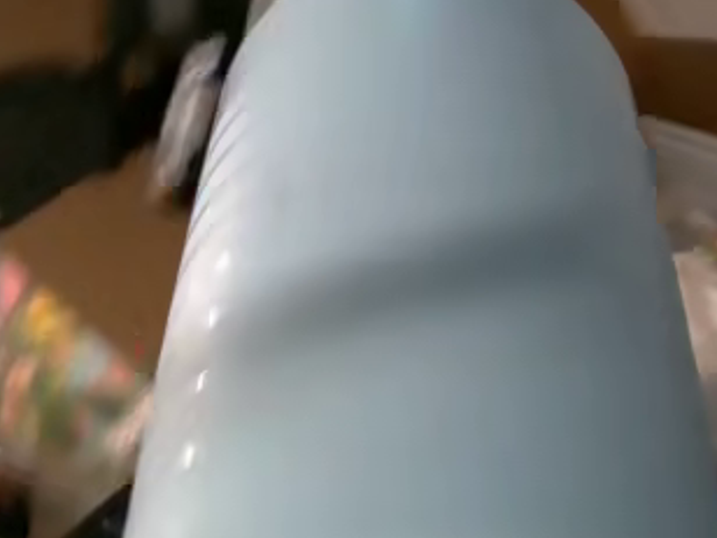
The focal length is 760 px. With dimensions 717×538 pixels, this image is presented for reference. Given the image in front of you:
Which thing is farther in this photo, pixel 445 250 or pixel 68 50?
pixel 68 50

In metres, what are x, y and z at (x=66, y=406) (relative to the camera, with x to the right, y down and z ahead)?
(-1.042, 0.490, 2.843)

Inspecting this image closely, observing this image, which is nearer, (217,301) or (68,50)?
(217,301)

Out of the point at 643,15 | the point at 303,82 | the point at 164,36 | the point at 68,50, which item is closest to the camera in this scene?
the point at 303,82

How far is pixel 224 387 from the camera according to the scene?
0.073m

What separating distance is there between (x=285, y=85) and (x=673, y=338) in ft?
0.175

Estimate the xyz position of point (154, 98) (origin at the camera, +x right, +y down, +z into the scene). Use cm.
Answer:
(-9.2, -7.8, 34.9)

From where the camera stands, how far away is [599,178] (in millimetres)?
82

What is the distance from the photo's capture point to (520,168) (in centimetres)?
7.8

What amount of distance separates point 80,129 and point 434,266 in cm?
29.9

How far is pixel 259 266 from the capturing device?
0.078 meters

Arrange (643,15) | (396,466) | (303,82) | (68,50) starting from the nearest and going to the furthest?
(396,466) → (303,82) → (68,50) → (643,15)

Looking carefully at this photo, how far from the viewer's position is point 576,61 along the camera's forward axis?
0.091 metres

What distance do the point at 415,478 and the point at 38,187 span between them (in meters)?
0.319

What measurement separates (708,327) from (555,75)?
51.9 centimetres

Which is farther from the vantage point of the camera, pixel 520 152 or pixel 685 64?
pixel 685 64

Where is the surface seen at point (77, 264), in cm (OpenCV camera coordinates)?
(-32.1, -0.7, 90.3)

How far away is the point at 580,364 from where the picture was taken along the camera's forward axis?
0.227 ft

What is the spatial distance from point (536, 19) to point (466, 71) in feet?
0.052

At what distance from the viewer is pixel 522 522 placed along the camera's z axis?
60 millimetres

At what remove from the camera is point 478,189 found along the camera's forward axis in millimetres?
76

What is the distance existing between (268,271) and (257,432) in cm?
1.7

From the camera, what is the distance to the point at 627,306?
0.076m
